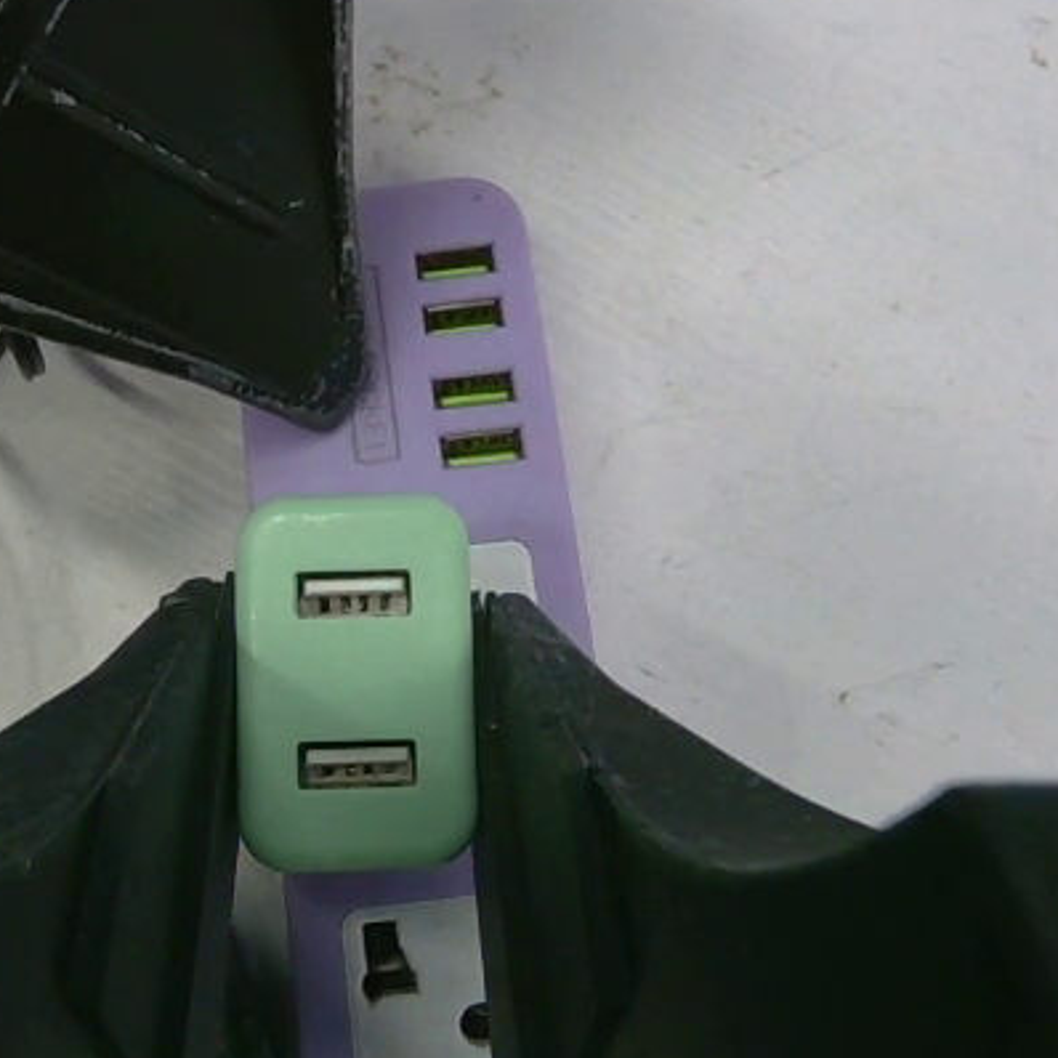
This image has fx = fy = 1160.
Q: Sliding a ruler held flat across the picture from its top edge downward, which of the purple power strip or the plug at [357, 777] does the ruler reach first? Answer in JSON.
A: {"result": "the purple power strip"}
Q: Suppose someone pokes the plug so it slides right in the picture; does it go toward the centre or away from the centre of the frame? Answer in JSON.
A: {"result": "toward the centre"}
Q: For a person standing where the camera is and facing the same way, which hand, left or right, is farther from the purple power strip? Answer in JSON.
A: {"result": "right"}
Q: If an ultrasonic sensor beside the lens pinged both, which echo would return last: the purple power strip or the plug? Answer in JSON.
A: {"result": "the purple power strip"}
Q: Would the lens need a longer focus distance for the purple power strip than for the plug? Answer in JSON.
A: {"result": "yes"}
